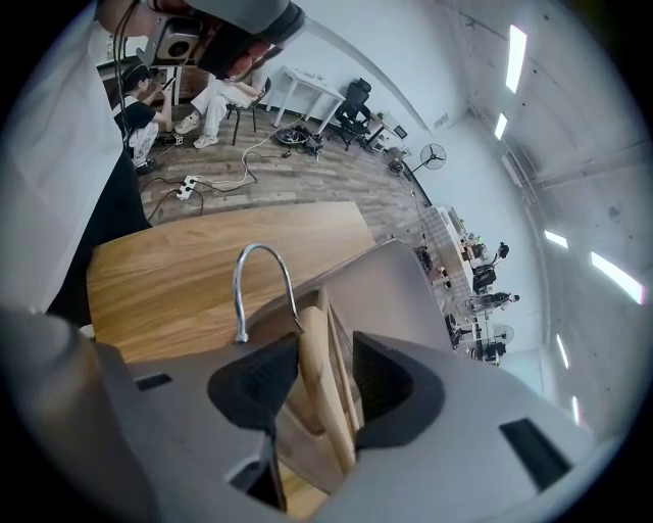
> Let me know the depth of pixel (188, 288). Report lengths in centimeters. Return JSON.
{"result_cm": 22.5}
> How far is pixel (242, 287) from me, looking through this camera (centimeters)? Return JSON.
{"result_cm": 28.2}
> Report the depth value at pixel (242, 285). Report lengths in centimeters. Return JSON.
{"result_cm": 28.3}
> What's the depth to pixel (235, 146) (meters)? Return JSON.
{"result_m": 1.252}
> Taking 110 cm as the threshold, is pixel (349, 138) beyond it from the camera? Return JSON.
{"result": true}
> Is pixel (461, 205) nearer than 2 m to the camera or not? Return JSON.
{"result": false}
